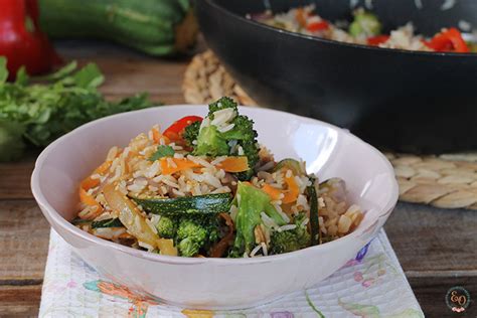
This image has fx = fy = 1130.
Q: What's the camera depth reading for the red bell pepper @ (448, 42)? Answer in millimetres. Use a full sentence.
A: From the look of it, the red bell pepper @ (448, 42) is 811 mm from the camera.
Q: If you stretched a string from the green zucchini @ (186, 204) straight to the spot at (388, 109), how long would it be? Answer in millimetres. Use a full sentence.
A: The straight-line distance between the green zucchini @ (186, 204) and the spot at (388, 109) is 200 mm.
Q: What's the z-distance of the spot at (93, 187) from the camera? Answer in millimetres. Use a full sentence.
A: The distance between the lens and the spot at (93, 187) is 603 mm.
